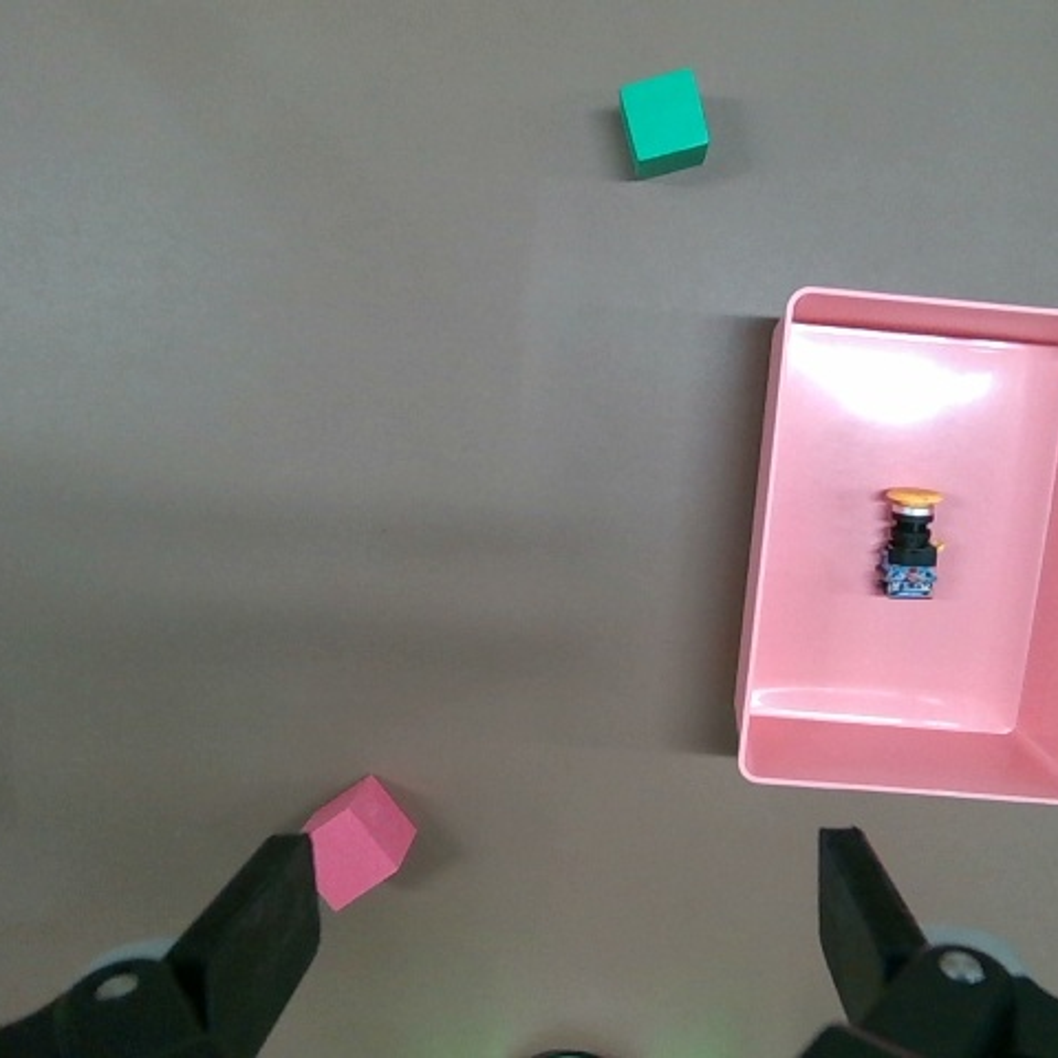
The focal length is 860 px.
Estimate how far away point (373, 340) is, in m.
0.622
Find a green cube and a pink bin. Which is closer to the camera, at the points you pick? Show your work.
Green cube: at (666, 126), depth ≈ 55.0 cm
Pink bin: at (964, 693), depth ≈ 66.1 cm
Compare the depths: 55.0 < 66.1
Answer: green cube
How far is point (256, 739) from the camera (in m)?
0.671
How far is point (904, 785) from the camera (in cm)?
58.6
